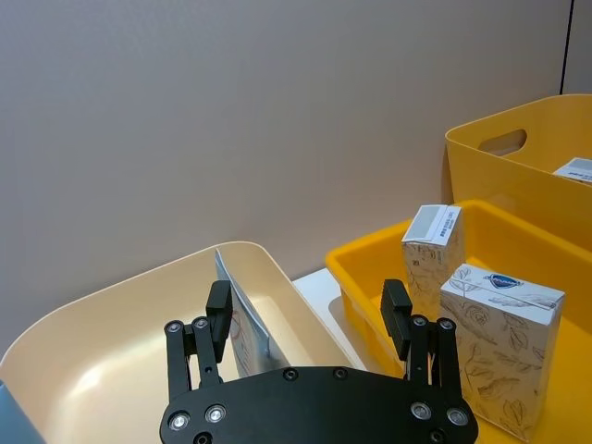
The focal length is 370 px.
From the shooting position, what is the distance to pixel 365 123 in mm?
399

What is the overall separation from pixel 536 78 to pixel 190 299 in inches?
19.67

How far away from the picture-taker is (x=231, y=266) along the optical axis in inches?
15.84

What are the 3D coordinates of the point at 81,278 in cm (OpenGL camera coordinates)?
(-21.4, -5.5, -36.2)

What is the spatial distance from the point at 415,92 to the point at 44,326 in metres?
0.45

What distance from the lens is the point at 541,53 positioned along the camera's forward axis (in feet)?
1.44

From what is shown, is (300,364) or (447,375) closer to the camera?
(447,375)

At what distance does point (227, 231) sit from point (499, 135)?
1.192 feet

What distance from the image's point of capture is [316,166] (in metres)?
0.40

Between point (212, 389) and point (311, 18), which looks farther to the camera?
point (311, 18)

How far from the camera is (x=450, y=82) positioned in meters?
0.41

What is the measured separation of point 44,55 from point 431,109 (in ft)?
1.25

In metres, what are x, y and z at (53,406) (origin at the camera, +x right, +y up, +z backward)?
(-0.226, -0.171, -0.336)

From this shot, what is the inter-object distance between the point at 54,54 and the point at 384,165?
0.34m

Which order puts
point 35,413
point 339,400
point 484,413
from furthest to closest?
point 35,413 → point 484,413 → point 339,400

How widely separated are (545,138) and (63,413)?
64.3 cm

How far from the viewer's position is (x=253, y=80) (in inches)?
13.45

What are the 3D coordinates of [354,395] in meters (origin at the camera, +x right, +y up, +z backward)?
(0.021, -0.059, -0.125)

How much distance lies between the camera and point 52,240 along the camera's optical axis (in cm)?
33.7

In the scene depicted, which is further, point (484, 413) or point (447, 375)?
point (484, 413)

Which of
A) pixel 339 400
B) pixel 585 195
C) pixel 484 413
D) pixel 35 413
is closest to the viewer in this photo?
pixel 339 400

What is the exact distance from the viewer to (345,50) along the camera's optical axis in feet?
1.18

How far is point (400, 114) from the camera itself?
40.9 cm
